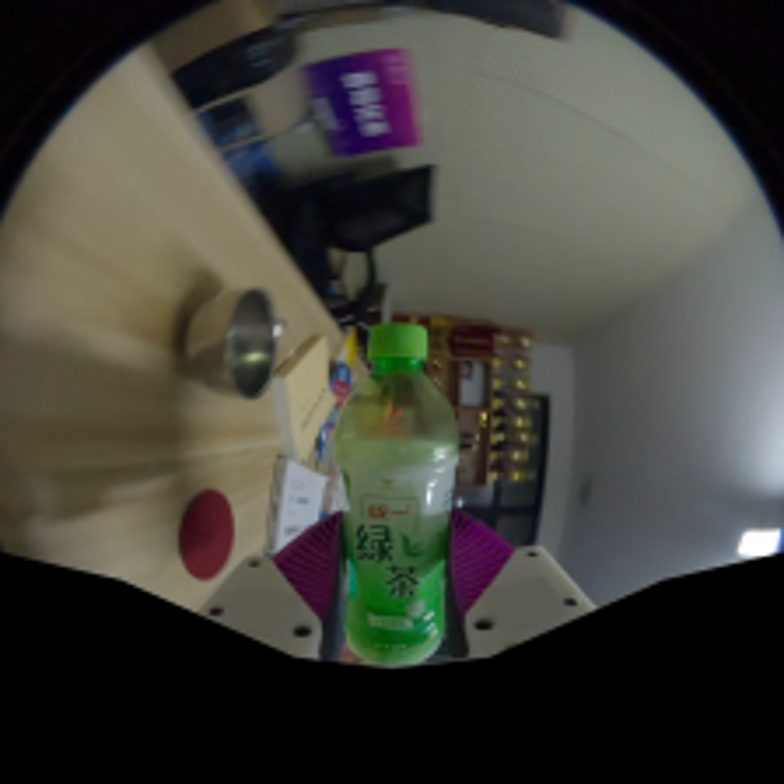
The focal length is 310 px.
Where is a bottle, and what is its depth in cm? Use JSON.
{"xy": [397, 491], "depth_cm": 10.7}
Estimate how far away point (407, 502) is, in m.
0.107
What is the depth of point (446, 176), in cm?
129.0
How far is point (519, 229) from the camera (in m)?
1.634
